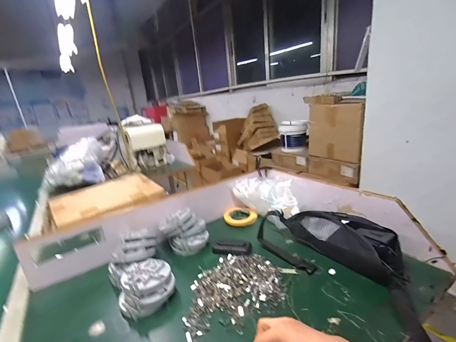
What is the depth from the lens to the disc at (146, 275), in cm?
52.4
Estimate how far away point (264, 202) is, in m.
0.73
